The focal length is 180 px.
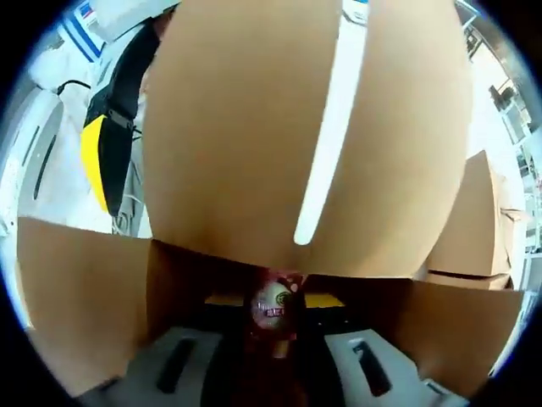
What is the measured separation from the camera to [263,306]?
8.7 cm

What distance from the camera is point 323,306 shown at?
8.5cm

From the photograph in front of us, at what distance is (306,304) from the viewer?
0.087 m

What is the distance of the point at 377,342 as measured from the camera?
0.047 metres

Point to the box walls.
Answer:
[80, 297]
